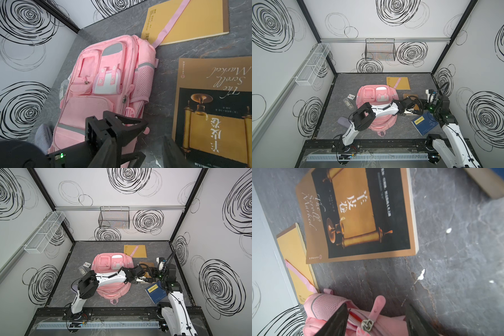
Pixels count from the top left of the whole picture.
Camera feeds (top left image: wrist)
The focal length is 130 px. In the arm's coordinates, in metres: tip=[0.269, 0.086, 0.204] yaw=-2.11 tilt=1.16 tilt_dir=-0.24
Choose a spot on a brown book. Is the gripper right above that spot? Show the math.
Brown book: at (222, 114)
Spot straight below the gripper: (197, 153)
Gap right in the picture ≈ 0.055 m
Gap up in the picture ≈ 0.053 m
Picture right, in the arm's axes = (cos(yaw), sin(yaw)) = (cos(-2.11), sin(-2.11)) = (-0.513, -0.858)
Picture up, in the arm's axes = (-sin(yaw), cos(yaw)) = (0.858, -0.513)
Move = gap right * picture right + gap up * picture up = 0.055 * (-0.513, -0.858) + 0.053 * (0.858, -0.513) = (0.017, -0.074) m
Target = tip + move = (0.269, 0.086) + (0.017, -0.074) = (0.286, 0.012) m
Distance to move = sqrt(0.017^2 + (-0.074)^2) = 0.076 m
Lined up (within 0.02 m)? 0.076 >= 0.02, so no
